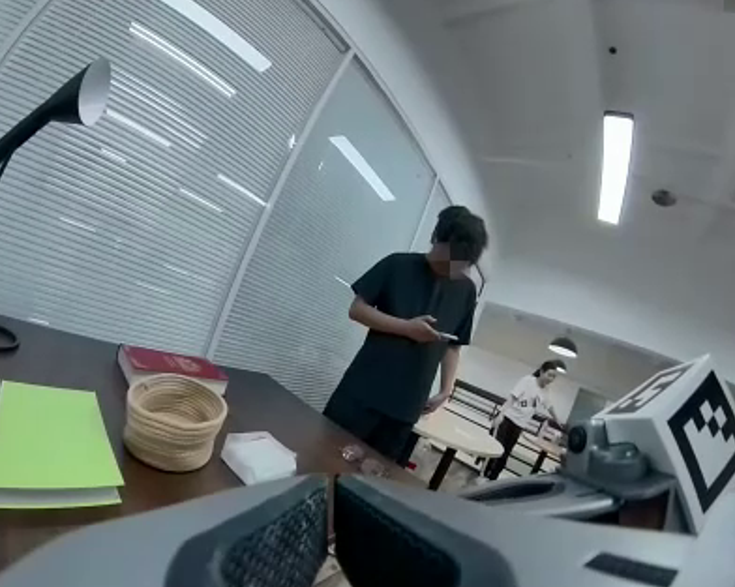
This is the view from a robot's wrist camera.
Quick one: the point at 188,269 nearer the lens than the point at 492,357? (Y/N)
Y.

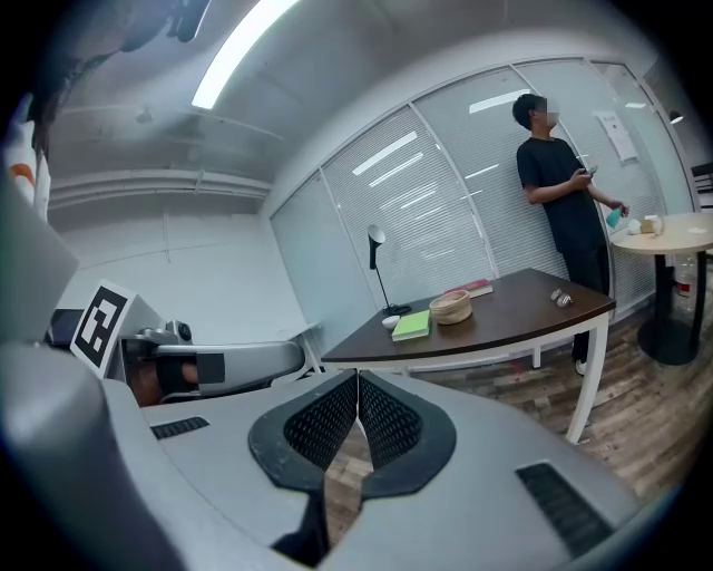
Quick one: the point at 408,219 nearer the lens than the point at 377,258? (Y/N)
Y.

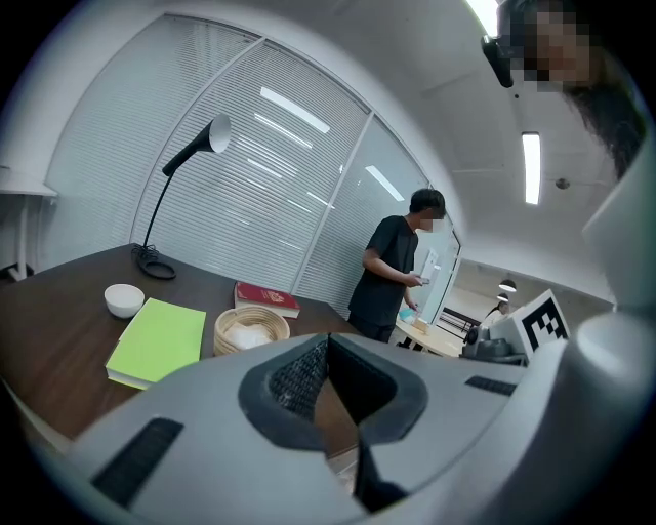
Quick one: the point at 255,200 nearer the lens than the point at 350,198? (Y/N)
Y.

